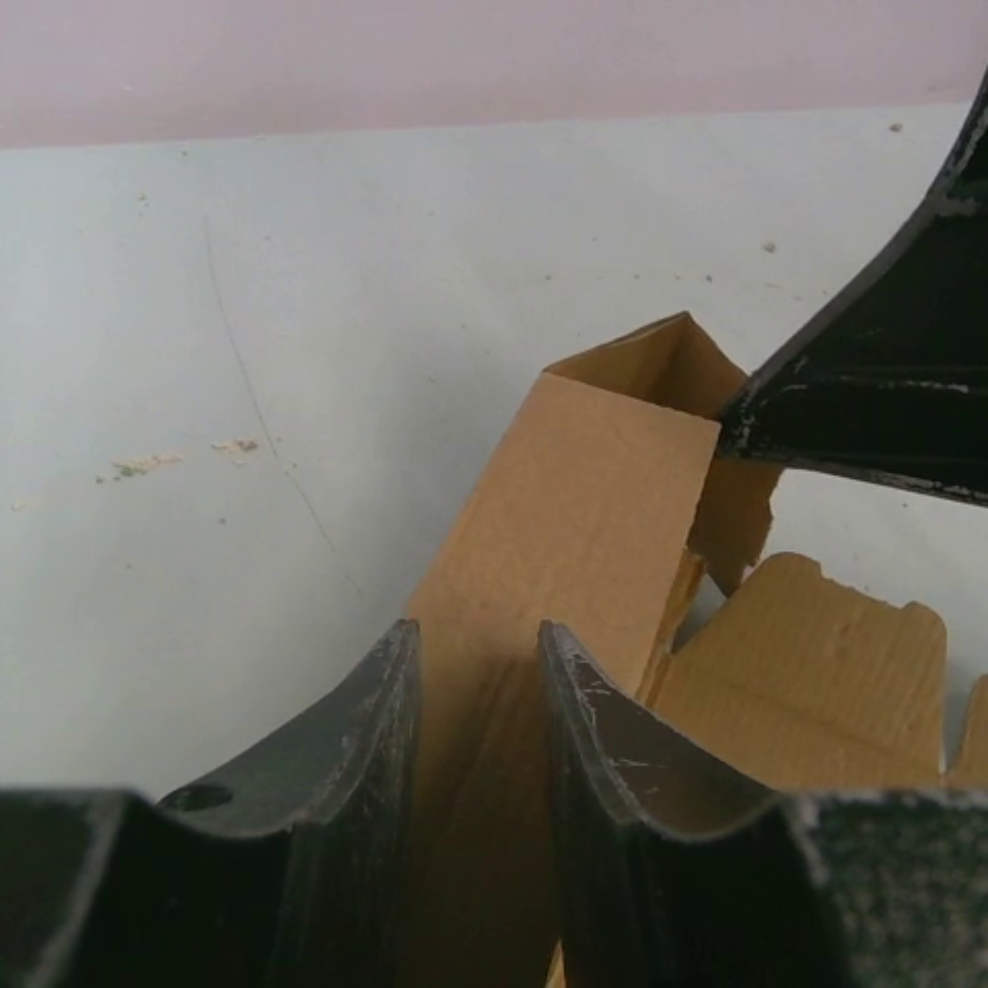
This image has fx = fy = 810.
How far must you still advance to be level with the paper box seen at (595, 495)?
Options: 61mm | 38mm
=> 38mm
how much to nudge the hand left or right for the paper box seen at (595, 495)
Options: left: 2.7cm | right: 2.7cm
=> right: 2.7cm
